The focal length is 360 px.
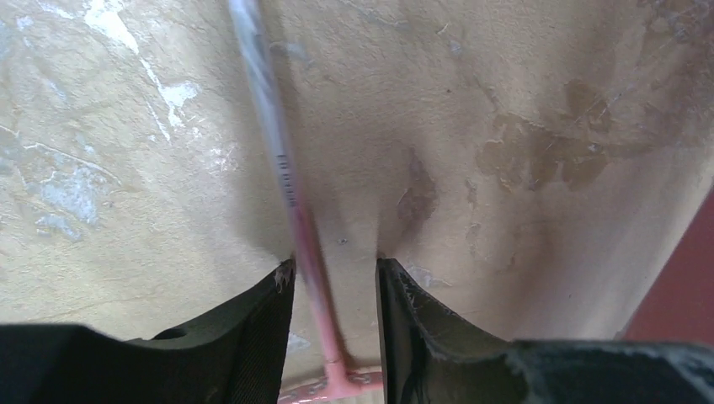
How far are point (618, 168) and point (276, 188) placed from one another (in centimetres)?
13.8

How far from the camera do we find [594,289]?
0.611 feet

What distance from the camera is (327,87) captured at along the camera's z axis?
0.115 m

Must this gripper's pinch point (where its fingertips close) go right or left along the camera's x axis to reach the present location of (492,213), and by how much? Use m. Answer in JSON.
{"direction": "right", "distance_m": 0.062}

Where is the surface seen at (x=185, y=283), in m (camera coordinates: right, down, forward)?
(-0.072, 0.032, 0.146)

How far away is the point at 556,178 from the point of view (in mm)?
146

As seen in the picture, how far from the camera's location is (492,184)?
0.144m

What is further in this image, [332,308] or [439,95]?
[332,308]

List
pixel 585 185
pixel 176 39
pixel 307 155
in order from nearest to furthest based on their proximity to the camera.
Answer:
1. pixel 176 39
2. pixel 307 155
3. pixel 585 185

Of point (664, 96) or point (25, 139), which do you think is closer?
point (25, 139)

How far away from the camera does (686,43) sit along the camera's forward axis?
0.405 ft

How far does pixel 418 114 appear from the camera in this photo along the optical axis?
12.4cm

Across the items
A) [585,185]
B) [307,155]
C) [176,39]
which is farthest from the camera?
[585,185]

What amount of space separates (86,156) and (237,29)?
0.064 m

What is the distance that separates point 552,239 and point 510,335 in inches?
2.60

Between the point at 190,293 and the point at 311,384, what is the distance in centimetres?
8.6

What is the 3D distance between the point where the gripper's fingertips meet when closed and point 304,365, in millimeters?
71

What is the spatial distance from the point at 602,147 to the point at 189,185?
156 millimetres

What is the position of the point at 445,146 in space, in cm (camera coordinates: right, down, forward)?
(3.0, -2.1, 13.2)

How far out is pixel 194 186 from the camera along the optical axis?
0.412 ft

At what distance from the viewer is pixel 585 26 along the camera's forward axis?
0.115 meters

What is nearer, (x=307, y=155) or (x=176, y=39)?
(x=176, y=39)

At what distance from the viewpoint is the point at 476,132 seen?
130mm

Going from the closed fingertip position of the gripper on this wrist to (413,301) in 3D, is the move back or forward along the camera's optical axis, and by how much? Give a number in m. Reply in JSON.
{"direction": "back", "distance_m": 0.047}

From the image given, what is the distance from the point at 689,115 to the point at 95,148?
0.703ft

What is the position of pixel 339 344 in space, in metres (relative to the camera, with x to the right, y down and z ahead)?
(-0.011, 0.069, 0.179)

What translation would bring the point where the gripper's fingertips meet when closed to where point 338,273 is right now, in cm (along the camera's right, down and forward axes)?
(-0.3, 0.4, 0.7)
